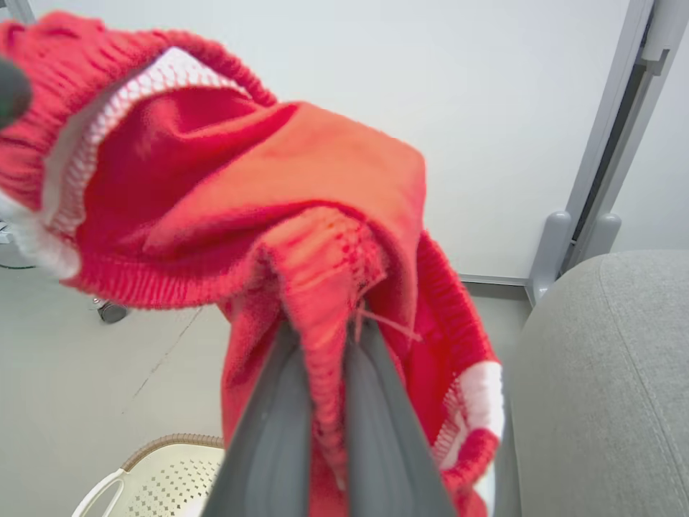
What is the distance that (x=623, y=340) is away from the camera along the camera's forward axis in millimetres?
299

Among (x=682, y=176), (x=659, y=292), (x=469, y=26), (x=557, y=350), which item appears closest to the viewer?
(x=659, y=292)

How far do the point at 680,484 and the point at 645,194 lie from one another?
543mm

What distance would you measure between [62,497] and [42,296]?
0.608 m

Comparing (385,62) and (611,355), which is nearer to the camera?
(611,355)

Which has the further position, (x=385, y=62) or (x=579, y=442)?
(x=385, y=62)

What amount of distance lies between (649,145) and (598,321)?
39.4cm

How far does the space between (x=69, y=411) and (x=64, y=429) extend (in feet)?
0.125

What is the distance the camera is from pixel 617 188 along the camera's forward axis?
589mm

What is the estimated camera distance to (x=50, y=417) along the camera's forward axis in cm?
62.7

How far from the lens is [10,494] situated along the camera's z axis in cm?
51.7

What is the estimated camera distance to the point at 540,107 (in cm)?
53.8

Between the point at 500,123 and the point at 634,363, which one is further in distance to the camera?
the point at 500,123

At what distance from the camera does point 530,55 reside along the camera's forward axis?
0.500 metres

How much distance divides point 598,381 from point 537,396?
0.102m

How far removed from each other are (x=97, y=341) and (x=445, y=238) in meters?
0.806

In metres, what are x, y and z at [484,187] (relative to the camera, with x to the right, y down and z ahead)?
(0.250, -0.128, 0.634)

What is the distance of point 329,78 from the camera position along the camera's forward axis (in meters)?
0.570

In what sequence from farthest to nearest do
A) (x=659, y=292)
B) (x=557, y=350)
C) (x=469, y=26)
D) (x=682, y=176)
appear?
(x=682, y=176)
(x=469, y=26)
(x=557, y=350)
(x=659, y=292)

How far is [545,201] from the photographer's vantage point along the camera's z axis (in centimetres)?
63.0

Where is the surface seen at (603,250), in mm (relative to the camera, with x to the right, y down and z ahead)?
(482, -15, 657)

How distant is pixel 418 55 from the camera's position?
527 mm

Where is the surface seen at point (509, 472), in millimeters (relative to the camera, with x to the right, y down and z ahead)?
(242, 316, 515)
